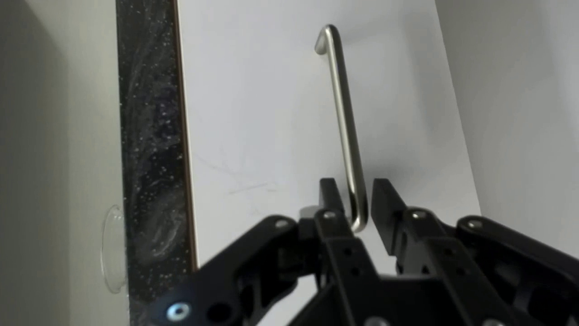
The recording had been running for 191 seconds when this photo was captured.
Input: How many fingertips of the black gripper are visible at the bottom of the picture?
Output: Two fingertips
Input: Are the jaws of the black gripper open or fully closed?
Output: The jaws of the black gripper are open.
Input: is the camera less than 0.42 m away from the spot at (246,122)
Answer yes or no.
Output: yes
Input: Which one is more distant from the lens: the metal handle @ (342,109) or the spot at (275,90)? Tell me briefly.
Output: That's the spot at (275,90).
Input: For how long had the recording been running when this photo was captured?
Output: The recording had been running for 191 seconds.
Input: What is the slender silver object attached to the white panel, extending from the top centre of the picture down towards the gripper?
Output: It is a metal handle.
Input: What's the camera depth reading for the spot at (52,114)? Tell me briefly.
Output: It's about 0.787 m away.
